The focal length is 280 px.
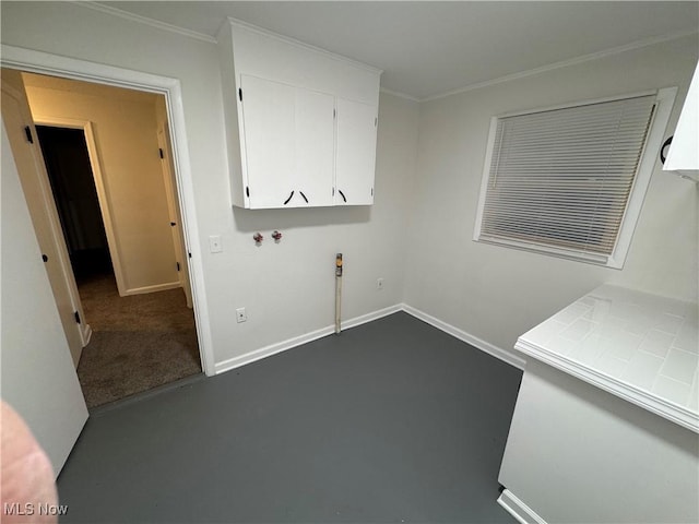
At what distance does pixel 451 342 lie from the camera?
107 inches

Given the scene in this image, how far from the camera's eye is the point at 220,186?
191cm

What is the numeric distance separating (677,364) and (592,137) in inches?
57.8

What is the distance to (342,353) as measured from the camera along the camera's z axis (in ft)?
8.27

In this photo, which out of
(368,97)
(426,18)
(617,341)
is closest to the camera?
(617,341)

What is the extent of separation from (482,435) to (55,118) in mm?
4752

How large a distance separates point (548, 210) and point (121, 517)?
10.0 feet

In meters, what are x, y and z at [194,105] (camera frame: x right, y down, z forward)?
(-0.96, -0.97, 1.72)

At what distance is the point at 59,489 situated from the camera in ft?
4.43

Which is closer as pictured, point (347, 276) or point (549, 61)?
point (549, 61)

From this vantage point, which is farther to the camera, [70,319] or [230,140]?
[70,319]

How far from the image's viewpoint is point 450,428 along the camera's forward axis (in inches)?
69.6

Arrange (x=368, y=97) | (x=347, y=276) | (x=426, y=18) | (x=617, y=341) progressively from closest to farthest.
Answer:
(x=617, y=341)
(x=426, y=18)
(x=368, y=97)
(x=347, y=276)

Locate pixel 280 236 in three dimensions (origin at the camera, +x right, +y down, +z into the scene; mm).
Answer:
(-561, -207, 2238)

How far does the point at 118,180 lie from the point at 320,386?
3.33 m

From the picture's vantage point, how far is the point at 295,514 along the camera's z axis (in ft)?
4.25

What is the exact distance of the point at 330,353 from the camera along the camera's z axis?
2.52 metres

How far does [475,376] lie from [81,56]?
3.20m

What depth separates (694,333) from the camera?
1247mm

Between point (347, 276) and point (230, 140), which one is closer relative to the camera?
point (230, 140)

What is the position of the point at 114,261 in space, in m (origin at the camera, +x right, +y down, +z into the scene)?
(-2.89, -0.01, 3.40)

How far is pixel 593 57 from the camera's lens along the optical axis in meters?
1.72

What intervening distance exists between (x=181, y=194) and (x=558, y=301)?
277 cm
